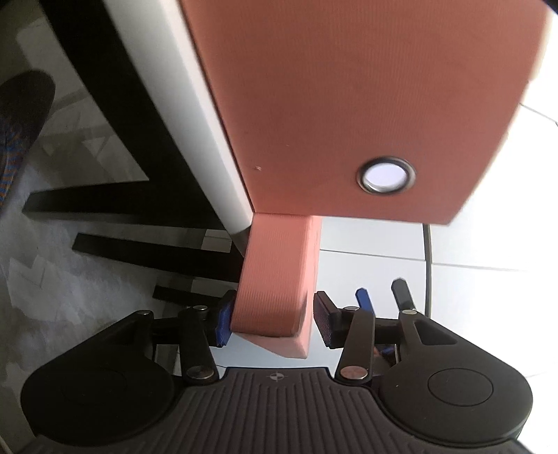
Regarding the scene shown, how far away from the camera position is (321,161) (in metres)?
0.105

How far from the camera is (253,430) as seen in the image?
1.65 inches

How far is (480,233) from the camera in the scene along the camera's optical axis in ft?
2.112

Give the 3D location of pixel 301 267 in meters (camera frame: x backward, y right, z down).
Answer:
(-0.132, 0.013, 0.017)

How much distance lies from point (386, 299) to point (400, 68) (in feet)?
2.104

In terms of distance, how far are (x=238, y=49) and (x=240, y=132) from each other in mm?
36

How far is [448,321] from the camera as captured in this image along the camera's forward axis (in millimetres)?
561

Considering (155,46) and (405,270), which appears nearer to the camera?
(155,46)

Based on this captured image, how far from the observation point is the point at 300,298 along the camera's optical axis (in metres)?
0.127

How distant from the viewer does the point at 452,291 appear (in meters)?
0.592

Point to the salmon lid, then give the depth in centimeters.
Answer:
[279,279], 13.0 centimeters

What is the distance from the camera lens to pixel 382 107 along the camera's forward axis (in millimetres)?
75

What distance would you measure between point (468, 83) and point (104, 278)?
0.632 m

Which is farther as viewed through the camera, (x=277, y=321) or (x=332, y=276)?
(x=332, y=276)

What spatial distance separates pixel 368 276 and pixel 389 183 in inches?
23.00

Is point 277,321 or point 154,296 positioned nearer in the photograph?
point 277,321

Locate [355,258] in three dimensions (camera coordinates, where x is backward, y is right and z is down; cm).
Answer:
(-66.9, 20.9, 6.4)

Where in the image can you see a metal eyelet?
(385, 174)

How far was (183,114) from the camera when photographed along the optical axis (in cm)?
7.9
